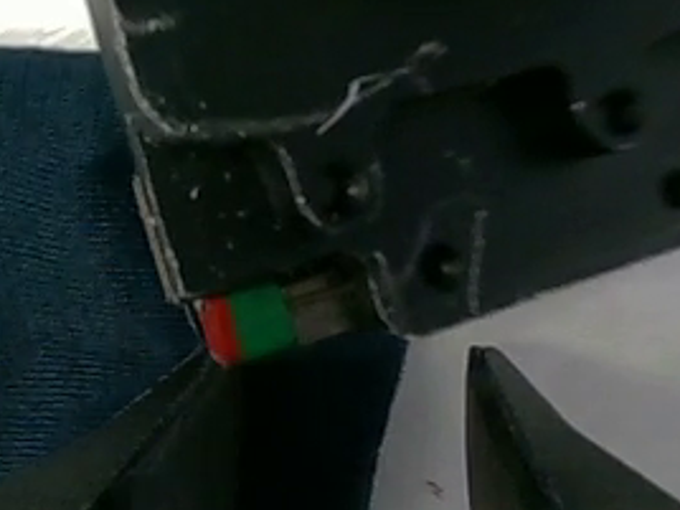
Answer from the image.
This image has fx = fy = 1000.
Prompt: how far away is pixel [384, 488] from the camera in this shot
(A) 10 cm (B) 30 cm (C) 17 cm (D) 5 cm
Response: C

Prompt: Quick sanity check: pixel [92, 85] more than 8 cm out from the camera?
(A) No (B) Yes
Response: B

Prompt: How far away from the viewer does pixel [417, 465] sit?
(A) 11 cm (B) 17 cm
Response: B

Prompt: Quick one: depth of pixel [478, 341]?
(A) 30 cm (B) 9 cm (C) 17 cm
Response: C

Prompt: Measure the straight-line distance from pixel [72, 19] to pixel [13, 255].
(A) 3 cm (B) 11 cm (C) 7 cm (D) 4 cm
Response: D

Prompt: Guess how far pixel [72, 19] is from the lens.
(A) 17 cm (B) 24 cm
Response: A

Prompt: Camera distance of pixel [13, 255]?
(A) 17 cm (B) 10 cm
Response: A

